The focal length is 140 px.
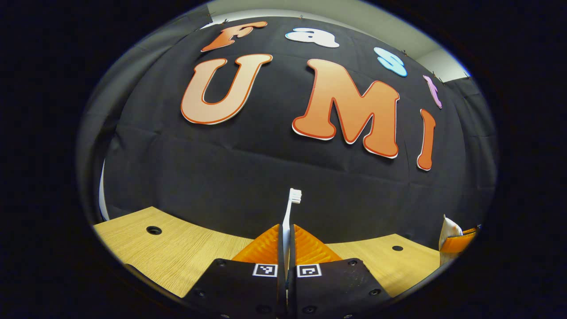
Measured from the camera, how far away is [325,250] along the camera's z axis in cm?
7.6

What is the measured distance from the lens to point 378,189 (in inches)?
15.41

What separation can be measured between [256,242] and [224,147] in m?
0.340

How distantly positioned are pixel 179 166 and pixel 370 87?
0.714m

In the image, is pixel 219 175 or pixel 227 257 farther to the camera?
pixel 219 175

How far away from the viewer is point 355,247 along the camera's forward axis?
378 mm

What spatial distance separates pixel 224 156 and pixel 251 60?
369 mm

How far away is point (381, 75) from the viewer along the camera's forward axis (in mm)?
341

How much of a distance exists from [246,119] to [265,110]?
61mm

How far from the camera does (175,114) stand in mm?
366

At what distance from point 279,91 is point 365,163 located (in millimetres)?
345

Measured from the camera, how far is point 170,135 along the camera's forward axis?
1.229 ft

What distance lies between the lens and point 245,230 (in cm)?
40.4

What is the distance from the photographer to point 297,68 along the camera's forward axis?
34.6cm

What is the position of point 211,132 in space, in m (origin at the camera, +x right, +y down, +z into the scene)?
(-0.212, -0.103, 0.371)

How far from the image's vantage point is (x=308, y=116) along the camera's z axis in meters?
0.361

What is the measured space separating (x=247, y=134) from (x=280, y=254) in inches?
13.70

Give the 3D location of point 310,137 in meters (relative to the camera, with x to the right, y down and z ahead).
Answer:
(0.072, -0.077, 0.368)

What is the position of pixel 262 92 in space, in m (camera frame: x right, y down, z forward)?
(-0.061, -0.229, 0.356)

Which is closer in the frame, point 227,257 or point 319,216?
point 227,257
